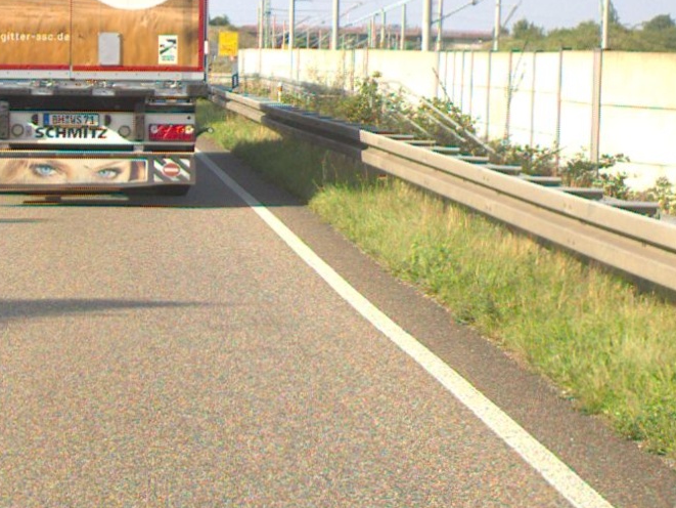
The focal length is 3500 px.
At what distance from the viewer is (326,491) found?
12275 mm

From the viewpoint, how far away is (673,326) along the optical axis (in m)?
17.6

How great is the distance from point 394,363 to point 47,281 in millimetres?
6086

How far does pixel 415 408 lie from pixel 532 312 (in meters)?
4.02

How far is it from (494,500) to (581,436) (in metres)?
2.19

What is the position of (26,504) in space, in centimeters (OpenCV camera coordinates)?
(-104, 83, 1170)

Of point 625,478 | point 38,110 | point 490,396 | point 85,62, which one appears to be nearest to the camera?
point 625,478

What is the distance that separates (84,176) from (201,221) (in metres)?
2.59

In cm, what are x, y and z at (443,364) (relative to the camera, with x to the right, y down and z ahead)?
(51, 53, 1713)

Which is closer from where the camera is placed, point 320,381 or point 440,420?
point 440,420

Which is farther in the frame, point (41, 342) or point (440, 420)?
point (41, 342)

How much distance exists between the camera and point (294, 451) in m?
13.4

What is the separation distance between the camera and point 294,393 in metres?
15.5

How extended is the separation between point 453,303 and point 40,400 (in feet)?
21.0

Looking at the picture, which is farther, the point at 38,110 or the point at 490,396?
the point at 38,110

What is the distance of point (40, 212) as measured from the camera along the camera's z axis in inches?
1229

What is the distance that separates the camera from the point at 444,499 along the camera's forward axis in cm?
1198

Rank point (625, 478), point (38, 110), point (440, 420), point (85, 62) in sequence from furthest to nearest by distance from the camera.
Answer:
point (38, 110)
point (85, 62)
point (440, 420)
point (625, 478)

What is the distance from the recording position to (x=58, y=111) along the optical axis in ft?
125

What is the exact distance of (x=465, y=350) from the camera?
17.9m

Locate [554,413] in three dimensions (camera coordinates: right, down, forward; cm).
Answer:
(91, 66, 1486)

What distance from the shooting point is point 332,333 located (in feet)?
61.8

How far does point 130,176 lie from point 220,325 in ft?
41.7
